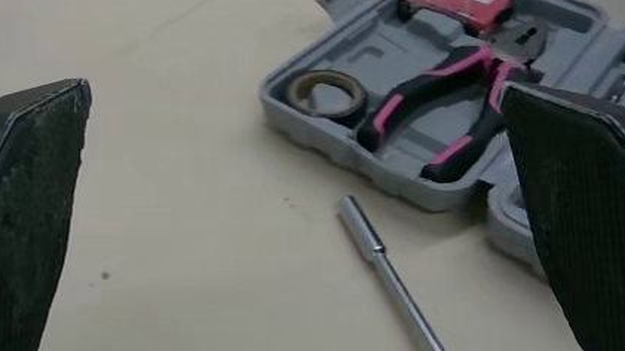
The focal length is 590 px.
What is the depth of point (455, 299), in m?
0.228
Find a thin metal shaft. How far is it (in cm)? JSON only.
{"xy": [357, 222], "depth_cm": 25.2}
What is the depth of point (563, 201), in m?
0.081
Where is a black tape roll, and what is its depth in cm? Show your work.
Pixel: (303, 84)
Edge pixels: (289, 83), (366, 105)
Size in pixels = sqrt((366 - 289)^2 + (105 - 83)^2) = 80 px
Actual size ≈ 4.3 cm
Distance from the camera = focal length * actual size / size in pixels = 590 * 4.3 / 80 = 31.7 cm
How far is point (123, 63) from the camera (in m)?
0.366
